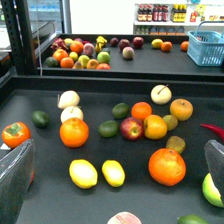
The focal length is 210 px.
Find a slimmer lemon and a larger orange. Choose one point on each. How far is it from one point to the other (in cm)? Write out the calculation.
Slimmer lemon: pixel (112, 172), depth ≈ 57.8 cm
Larger orange: pixel (166, 166), depth ≈ 55.3 cm
Offset in the image plane ≈ 14.4 cm
Depth offset = 57.8 - 55.3 = 2.5 cm
Straight-line distance = √(offset in the image plane² + depth offset²) = √(14.4² + 2.5²) = 14.6 cm
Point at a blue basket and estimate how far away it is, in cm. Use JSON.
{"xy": [209, 48], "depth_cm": 143.3}
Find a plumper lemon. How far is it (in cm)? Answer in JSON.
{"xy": [84, 173], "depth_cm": 56.5}
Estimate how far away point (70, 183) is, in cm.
59.7
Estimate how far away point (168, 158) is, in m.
0.563
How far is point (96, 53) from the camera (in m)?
1.672
